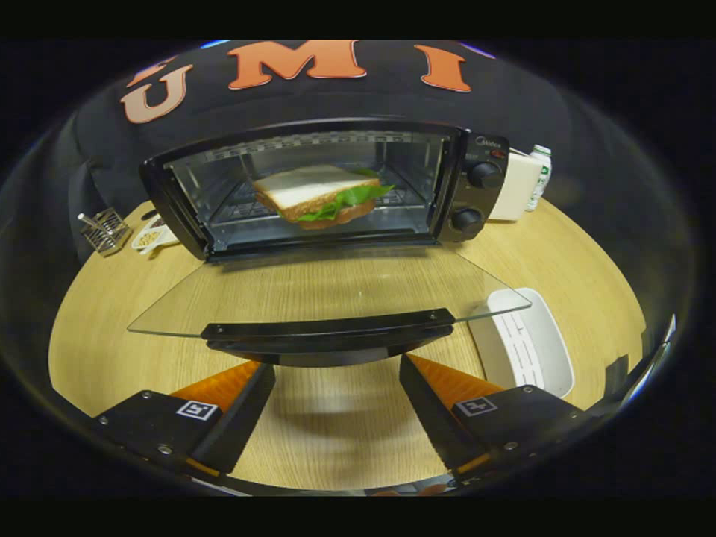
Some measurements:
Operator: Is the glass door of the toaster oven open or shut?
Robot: Open
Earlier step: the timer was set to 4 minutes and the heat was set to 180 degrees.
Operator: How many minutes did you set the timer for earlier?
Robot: The timer was set to 4 minutes.
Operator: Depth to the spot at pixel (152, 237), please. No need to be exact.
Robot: Depth: 354 millimeters.
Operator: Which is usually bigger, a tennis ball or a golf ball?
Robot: A tennis ball is bigger than a golf ball.
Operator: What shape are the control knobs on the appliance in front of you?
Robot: Round
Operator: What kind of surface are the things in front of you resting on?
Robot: They are on a light wood-grain tabletop.
